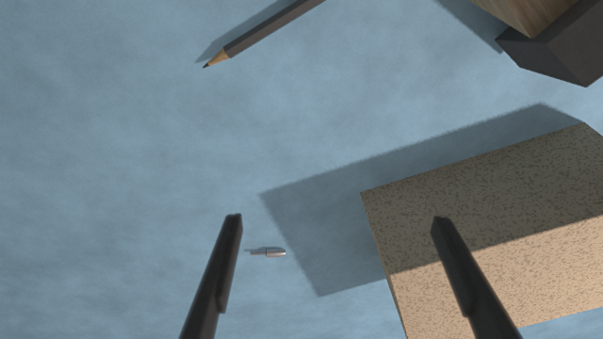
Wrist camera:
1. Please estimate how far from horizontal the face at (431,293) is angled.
about 0°
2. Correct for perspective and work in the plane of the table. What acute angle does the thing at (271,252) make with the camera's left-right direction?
about 7°
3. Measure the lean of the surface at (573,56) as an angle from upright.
about 61°
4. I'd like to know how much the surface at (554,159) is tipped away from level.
about 90°
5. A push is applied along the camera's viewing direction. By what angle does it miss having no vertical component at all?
about 49°
